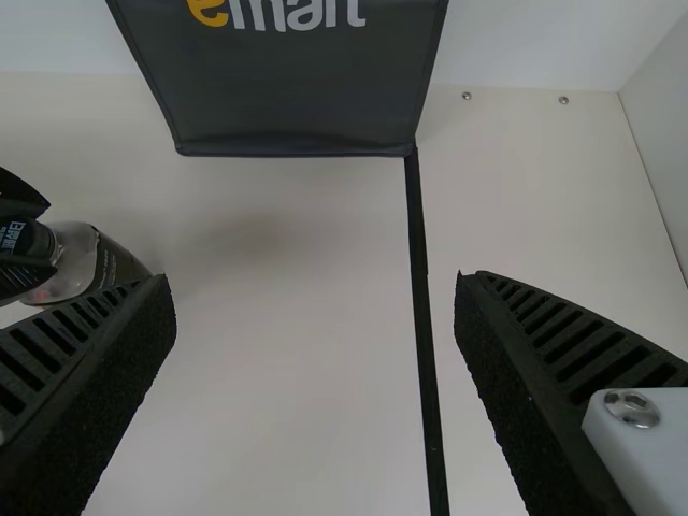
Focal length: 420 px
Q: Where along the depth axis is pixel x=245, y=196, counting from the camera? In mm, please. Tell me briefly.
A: Somewhere near 505 millimetres.
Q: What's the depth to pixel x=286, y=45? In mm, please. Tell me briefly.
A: I'd estimate 379 millimetres.
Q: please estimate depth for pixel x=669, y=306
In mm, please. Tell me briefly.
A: That's 471 millimetres.
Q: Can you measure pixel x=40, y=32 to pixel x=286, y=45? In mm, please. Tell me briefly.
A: It comes to 365 millimetres.
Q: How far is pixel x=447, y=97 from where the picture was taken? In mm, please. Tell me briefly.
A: I'd estimate 588 millimetres.
